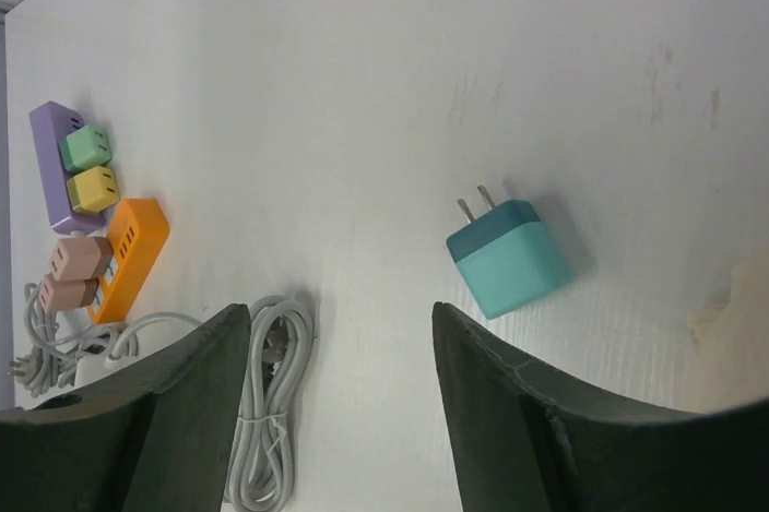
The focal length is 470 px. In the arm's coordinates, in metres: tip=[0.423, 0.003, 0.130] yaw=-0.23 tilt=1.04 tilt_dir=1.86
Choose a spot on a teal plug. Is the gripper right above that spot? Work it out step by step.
Teal plug: pixel (508, 259)
Where the gripper would land: (474, 286)
Error right in the image ≈ 0.016 m
Error up in the image ≈ 0.014 m
Image right, in the arm's axes = (cos(yaw), sin(yaw)) = (cos(-0.23), sin(-0.23)) = (0.974, -0.228)
Image up, in the arm's axes = (-sin(yaw), cos(yaw)) = (0.228, 0.974)
Move = error right × image right + error up × image up = 0.016 × (0.974, -0.228) + 0.014 × (0.228, 0.974) = (0.019, 0.010) m
Target = tip + move = (0.423, 0.003) + (0.019, 0.010) = (0.442, 0.013) m
Length of the move = √(0.019² + 0.010²) = 0.021 m
Lined up (within 0.02 m)? 0.021 ≥ 0.02, so no
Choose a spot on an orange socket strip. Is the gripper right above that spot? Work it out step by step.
Orange socket strip: pixel (139, 228)
Where the gripper would land: (474, 286)
Error right in the image ≈ -0.334 m
Error up in the image ≈ 0.034 m
Image right, in the arm's axes = (cos(yaw), sin(yaw)) = (cos(-0.23), sin(-0.23)) = (0.974, -0.228)
Image up, in the arm's axes = (-sin(yaw), cos(yaw)) = (0.228, 0.974)
Move = error right × image right + error up × image up = -0.334 × (0.974, -0.228) + 0.034 × (0.228, 0.974) = (-0.318, 0.109) m
Target = tip + move = (0.423, 0.003) + (-0.318, 0.109) = (0.105, 0.112) m
Length of the move = √((-0.318)² + 0.109²) = 0.336 m
Lined up (within 0.02 m)? 0.336 ≥ 0.02, so no
